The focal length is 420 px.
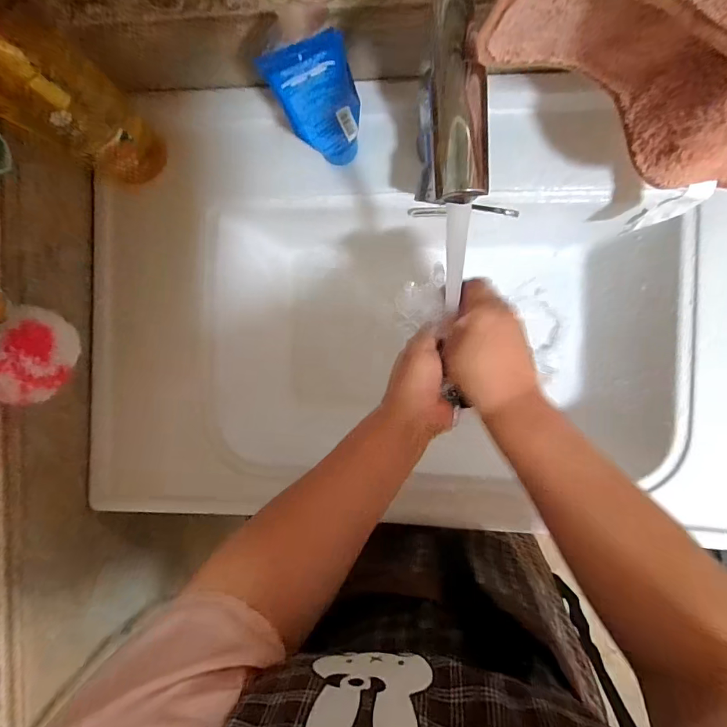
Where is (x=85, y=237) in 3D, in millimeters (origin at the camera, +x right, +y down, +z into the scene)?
(-316, -143, 481)

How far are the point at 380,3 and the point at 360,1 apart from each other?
0.052 feet

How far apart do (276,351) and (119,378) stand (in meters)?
0.198

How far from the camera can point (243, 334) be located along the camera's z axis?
586 mm

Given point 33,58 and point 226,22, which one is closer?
point 33,58

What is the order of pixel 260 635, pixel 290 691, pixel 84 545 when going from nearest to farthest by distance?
pixel 290 691 < pixel 260 635 < pixel 84 545

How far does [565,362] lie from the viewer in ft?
1.868

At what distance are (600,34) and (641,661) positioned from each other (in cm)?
39.5

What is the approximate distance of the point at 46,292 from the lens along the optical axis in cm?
43.8

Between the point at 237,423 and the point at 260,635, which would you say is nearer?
the point at 260,635

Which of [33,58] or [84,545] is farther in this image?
[84,545]

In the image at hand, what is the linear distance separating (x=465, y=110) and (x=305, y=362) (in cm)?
44.7

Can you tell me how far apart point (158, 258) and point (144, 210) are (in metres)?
0.055

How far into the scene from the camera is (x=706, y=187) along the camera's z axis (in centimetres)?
36.1

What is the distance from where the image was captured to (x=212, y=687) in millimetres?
218

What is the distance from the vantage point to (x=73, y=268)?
0.468m

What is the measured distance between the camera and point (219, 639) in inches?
10.13

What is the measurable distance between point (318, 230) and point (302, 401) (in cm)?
24.4

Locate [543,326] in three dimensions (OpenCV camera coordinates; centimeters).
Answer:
(24.6, -5.1, 58.0)

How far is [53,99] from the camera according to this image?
0.355m

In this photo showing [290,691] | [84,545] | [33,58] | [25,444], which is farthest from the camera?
[84,545]

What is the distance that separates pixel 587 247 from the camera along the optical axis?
54.5cm

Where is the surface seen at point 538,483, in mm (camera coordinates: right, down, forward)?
(130, 89, 314)
